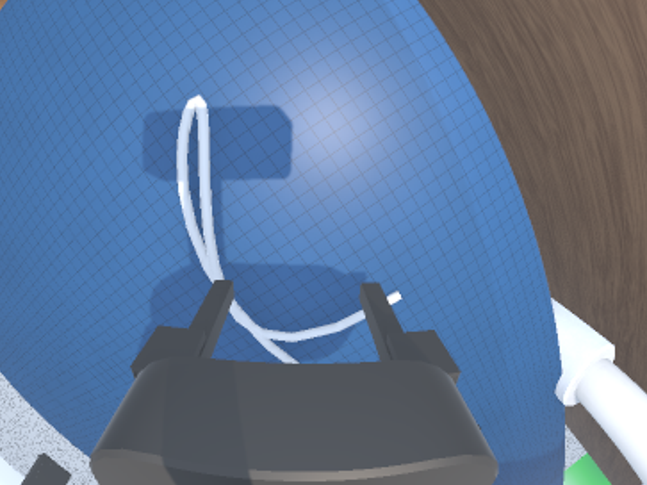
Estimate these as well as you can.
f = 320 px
the spot at pixel [467, 318] gripper-relative location (cm) = right 12.7 / down 4.4 / forward 2.4
estimated depth of the spot at pixel [423, 277] (cm) = 19.5
hand lateral shift for the spot at pixel [423, 277] (cm) = right 8.3
